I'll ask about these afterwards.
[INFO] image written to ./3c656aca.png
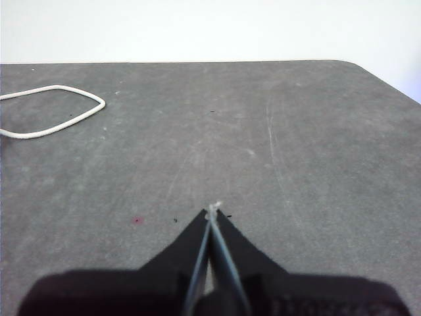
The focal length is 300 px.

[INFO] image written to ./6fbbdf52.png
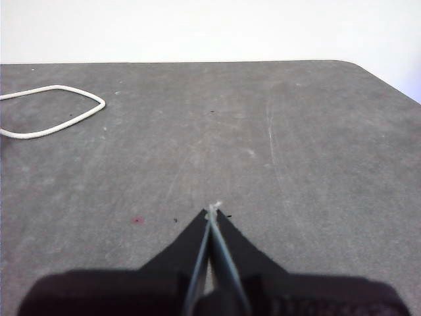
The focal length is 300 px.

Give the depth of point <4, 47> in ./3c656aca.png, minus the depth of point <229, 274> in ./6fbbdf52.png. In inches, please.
23.1 inches
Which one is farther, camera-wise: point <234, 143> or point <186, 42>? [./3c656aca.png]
point <186, 42>
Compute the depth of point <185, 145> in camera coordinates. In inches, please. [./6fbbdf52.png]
15.9 inches
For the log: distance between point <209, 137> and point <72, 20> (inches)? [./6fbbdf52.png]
18.4 inches
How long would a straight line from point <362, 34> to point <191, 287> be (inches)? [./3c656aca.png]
31.3 inches
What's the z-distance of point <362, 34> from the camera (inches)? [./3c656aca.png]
27.9 inches
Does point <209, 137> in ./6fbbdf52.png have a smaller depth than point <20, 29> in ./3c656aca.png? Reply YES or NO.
YES
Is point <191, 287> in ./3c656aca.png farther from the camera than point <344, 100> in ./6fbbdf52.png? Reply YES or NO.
NO
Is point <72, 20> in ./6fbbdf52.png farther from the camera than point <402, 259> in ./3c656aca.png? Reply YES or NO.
YES
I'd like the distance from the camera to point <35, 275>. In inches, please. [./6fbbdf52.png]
9.3 inches
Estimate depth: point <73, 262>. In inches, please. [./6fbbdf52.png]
9.7 inches
